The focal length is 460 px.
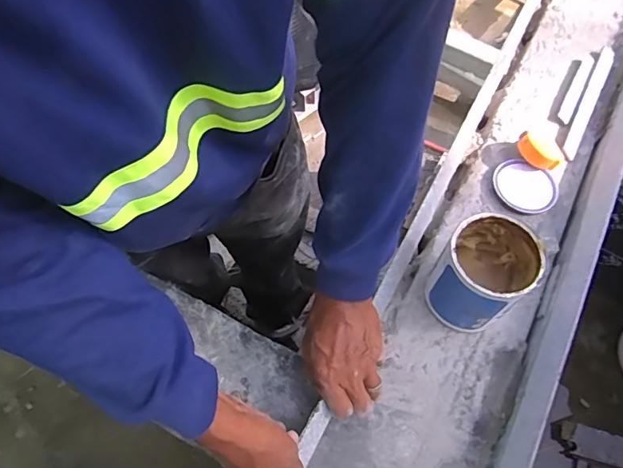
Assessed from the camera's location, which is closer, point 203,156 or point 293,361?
point 203,156

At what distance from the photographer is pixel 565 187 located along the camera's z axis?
0.67m

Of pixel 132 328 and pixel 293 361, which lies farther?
pixel 293 361

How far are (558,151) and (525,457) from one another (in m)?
0.43

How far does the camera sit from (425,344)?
566 millimetres

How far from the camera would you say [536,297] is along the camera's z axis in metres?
0.60

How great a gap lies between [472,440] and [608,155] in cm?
46.2

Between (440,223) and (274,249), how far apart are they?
0.28 m

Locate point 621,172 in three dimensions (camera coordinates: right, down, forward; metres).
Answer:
(0.427, -0.084, 0.632)

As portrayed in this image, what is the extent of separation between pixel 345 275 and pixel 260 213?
23.3cm

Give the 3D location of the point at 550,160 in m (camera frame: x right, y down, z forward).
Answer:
(0.340, -0.103, 0.653)

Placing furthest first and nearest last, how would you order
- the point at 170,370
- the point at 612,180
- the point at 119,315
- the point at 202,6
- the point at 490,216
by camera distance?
the point at 612,180
the point at 490,216
the point at 170,370
the point at 119,315
the point at 202,6

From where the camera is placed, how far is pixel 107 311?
0.31m

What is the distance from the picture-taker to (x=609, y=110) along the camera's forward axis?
73.5 centimetres

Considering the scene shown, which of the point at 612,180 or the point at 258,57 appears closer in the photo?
the point at 258,57

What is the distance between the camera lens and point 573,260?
590 millimetres

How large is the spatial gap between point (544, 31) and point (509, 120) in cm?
23.1

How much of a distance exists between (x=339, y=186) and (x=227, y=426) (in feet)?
0.73

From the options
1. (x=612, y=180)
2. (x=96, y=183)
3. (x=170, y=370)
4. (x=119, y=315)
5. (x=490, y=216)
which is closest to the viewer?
(x=96, y=183)

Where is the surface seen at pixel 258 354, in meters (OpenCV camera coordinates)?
(-0.065, 0.149, 0.559)

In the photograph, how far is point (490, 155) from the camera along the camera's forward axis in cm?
69.1

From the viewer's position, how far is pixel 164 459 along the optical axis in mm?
1499

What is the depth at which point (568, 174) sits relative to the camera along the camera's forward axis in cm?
68.0
